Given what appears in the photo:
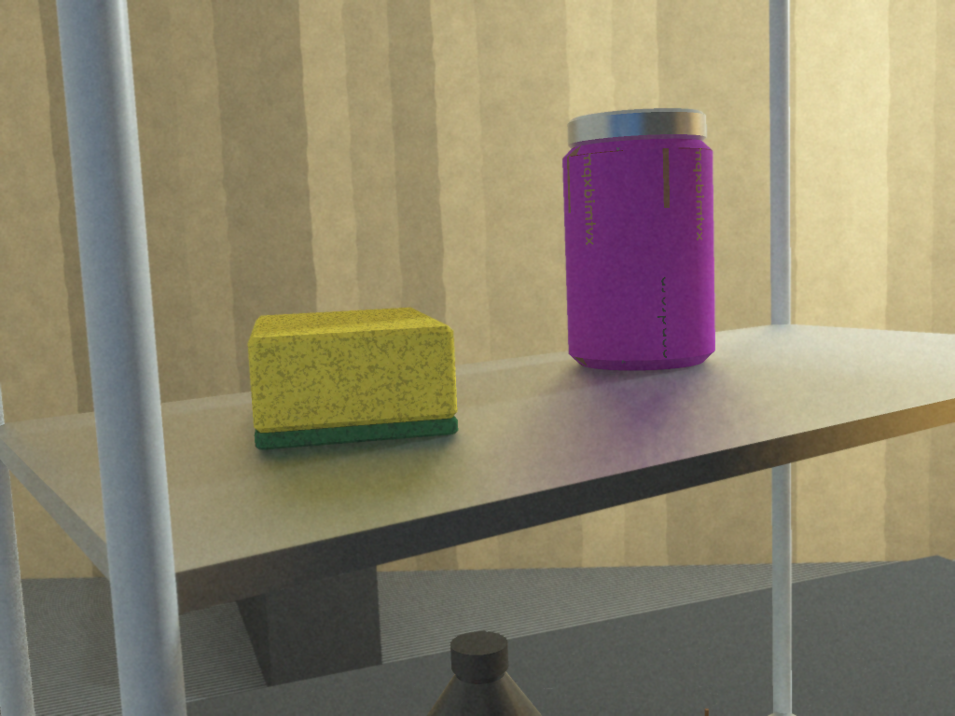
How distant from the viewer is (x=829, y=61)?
9.953 feet

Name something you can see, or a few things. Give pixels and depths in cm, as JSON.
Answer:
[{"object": "jar", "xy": [639, 240], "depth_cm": 48.7}]

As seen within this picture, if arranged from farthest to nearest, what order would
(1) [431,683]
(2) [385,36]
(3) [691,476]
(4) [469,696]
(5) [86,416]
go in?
(2) [385,36] > (1) [431,683] > (4) [469,696] > (5) [86,416] > (3) [691,476]

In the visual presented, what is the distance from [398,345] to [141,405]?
0.152m

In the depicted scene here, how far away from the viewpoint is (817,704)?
0.767 meters

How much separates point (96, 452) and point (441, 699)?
24.3 cm

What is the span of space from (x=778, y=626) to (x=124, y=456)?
0.629 metres

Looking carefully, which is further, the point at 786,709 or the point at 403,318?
the point at 786,709

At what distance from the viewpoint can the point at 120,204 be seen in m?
0.200

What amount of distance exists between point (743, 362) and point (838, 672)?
0.432m

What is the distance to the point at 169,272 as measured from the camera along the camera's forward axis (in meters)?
3.247

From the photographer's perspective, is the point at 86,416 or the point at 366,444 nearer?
the point at 366,444

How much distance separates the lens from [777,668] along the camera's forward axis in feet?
2.406

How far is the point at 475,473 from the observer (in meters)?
0.300

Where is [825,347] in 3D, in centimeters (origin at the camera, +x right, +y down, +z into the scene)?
(20.1, -0.6, 56.2)

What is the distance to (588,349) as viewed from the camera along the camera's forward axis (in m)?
0.509

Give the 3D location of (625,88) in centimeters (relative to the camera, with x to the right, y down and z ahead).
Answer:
(46.7, -85.2, 308.1)

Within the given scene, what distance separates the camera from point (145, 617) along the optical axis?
0.689 ft
